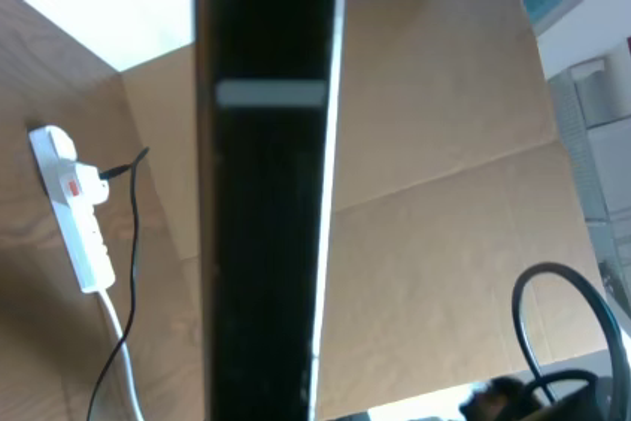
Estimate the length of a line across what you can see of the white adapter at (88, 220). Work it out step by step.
True size ≈ 20.2 cm
Edge pixels: (56, 127), (110, 284)
Size in the image = √((110 - 56)² + (284 - 127)²) = 166 px
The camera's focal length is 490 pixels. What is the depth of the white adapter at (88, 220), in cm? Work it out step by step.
Distance from the camera = focal length · true size / size in the image = 490 · 20.2 / 166 = 59.6 cm
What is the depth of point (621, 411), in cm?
18.6
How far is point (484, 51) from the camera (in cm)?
85.9
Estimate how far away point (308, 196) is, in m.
0.05
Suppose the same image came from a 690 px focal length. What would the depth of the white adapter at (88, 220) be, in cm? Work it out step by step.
Distance from the camera = focal length · true size / size in the image = 690 · 20.2 / 166 = 84.0 cm
